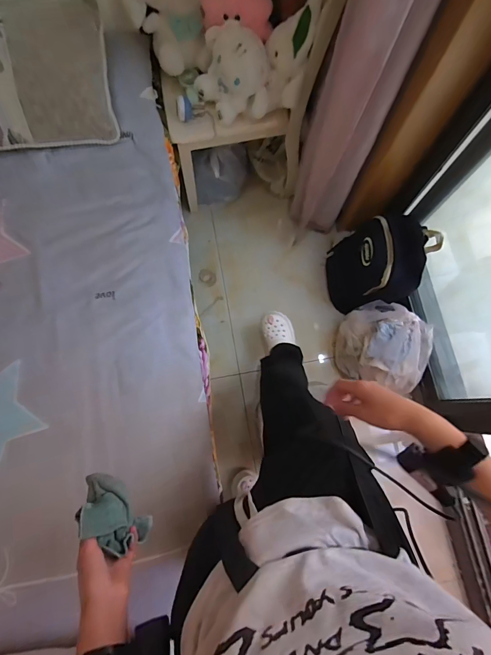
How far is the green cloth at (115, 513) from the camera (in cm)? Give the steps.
Endpoints: (86, 483), (152, 522)
Real size ~ 10.4 cm
Size in the image = sqrt((152 - 86)**2 + (522 - 483)**2) = 77 px
Focal length ~ 350 px
Distance from the camera = focal length * real size / size in the image = 350 * 10.4 / 77 = 47.3 cm
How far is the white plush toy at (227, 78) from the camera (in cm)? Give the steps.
Endpoints: (229, 19), (229, 125)
Real size ~ 28.3 cm
Size in the image = 125 - 19 = 106 px
Distance from the camera = focal length * real size / size in the image = 350 * 28.3 / 106 = 93.4 cm
